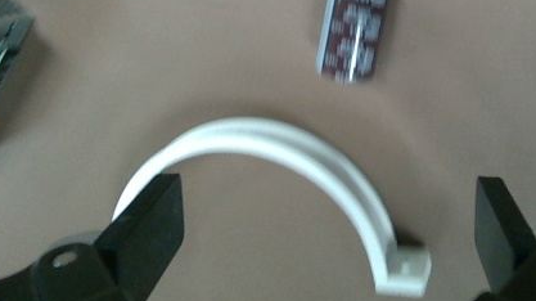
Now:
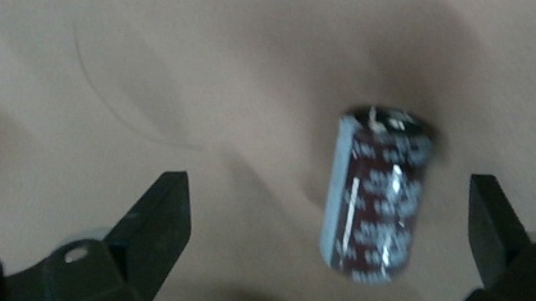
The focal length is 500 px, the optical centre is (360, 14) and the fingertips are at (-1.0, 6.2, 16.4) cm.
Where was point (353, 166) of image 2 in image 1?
[336, 6]
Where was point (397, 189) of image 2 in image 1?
[365, 20]
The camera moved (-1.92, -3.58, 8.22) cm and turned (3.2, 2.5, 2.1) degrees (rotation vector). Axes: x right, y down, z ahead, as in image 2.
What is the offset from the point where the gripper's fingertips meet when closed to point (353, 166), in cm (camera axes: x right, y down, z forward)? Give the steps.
In image 1: (336, 6)
Lens distortion: small
Without the rotation = (336, 6) rotated by (-3.2, -2.5, -2.1) degrees = (314, 35)
Parallax in y = 35 − 166 = -131 px
Pixels from centre = 35 − 14 = 21 px
Depth = (focal length × move down − pixels from centre × move ahead) ÷ parallax = (500 × (-3.58) − 21 × 8.22) ÷ (-131) = (-1790 − 172.62) ÷ (-131) = -1962.62 ÷ (-131) = 15.0 cm
Right of the camera = (x − centre x) × depth ÷ focal length = (353 − 360) × 15.0 ÷ 500 = -0.2 cm
Down from the camera = (y − centre y) × depth ÷ focal length = (166 − 14) × 15.0 ÷ 500 = 4.6 cm
Offset = (right, down, depth) − fingertips = (-0.2, 4.6, 15.0) − (-1.0, 6.2, 16.4) = (0.8, -1.6, -1.4) cm
If I closed now, would that point be between the fingertips? maybe
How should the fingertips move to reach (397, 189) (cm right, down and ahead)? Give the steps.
In image 1: (365, 20)
Lens distortion: small
Without the rotation = (365, 20) rotated by (-3.2, -2.5, -2.1) degrees = (344, 48)
Parallax in y = 48 − 189 = -141 px
Pixels from centre = 48 − 14 = 34 px
Depth = (focal length × move down − pixels from centre × move ahead) ÷ parallax = (500 × (-3.58) − 34 × 8.22) ÷ (-141) = (-1790 − 279.48) ÷ (-141) = -2069.48 ÷ (-141) = 14.7 cm
Right of the camera = (x − centre x) × depth ÷ focal length = (397 − 360) × 14.7 ÷ 500 = 1.1 cm
Down from the camera = (y − centre y) × depth ÷ focal length = (189 − 14) × 14.7 ÷ 500 = 5.1 cm
Offset = (right, down, depth) − fingertips = (1.1, 5.1, 14.7) − (-1.0, 6.2, 16.4) = (2.1, -1.1, -1.7) cm
If I closed now, would that point be between the fingertips? maybe
